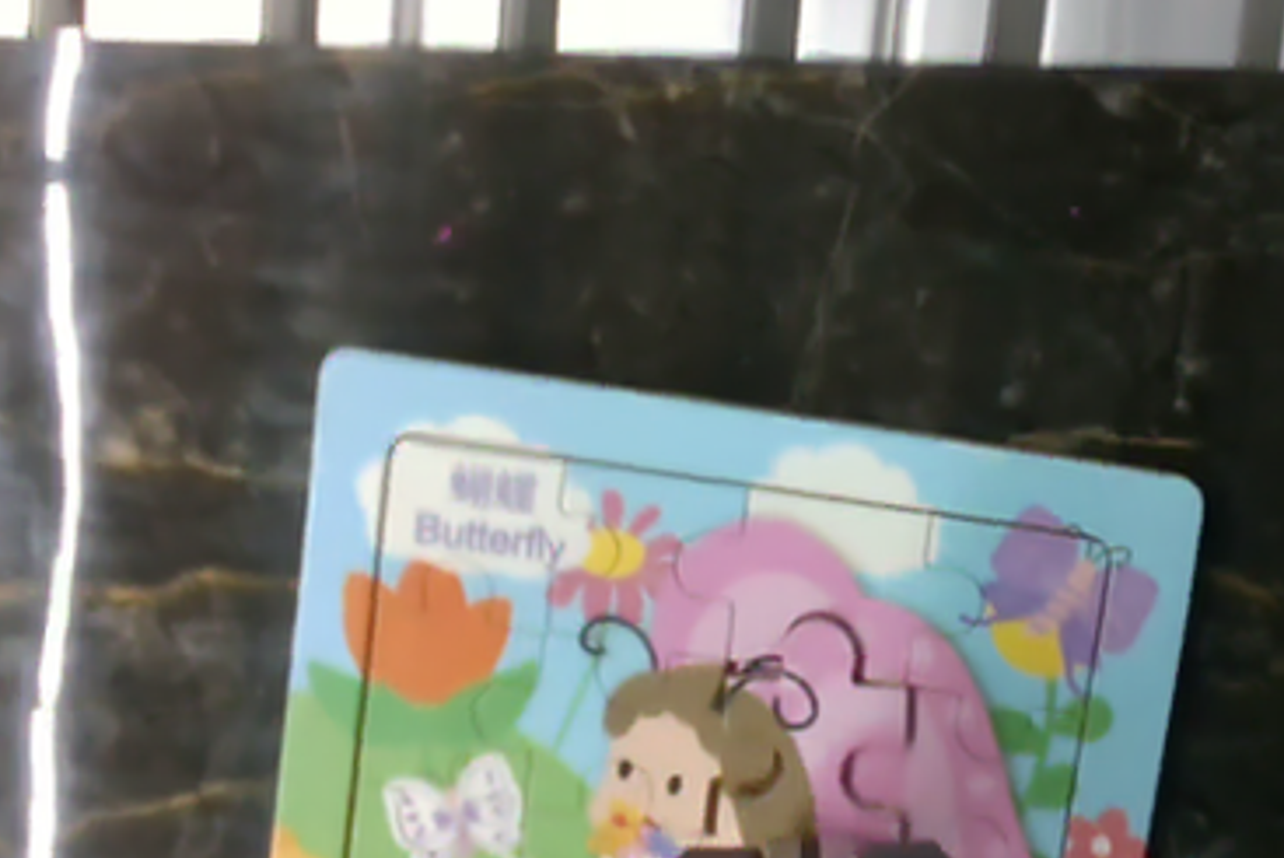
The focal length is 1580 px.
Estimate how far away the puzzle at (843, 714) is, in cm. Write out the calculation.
True size ~ 14.7 cm
Edge pixels: (295, 657), (1158, 747)
Size in the image = sqrt((1158 - 295)**2 + (747 - 657)**2) = 868 px
Depth = focal length * true size / size in the image = 1580 * 14.7 / 868 = 26.8 cm
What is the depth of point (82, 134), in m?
0.27
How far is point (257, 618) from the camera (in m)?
0.27
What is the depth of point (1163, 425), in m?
0.26
